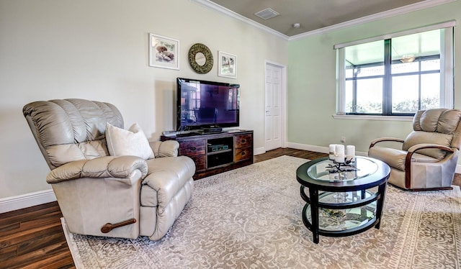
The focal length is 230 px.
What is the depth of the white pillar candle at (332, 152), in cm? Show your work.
Edge pixels: (332, 143), (331, 159)
True size: about 14.6 cm
Apparent size = sqrt((332 - 331)^2 + (159 - 143)^2) = 16 px
Depth = focal length * true size / apparent size = 230 * 14.6 / 16 = 209.9 cm
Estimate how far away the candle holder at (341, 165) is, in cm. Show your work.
Edge pixels: (325, 167), (356, 163)
True size: about 27.4 cm
Apparent size = sqrt((356 - 325)^2 + (167 - 163)^2) = 31 px
Depth = focal length * true size / apparent size = 230 * 27.4 / 31 = 203.3 cm
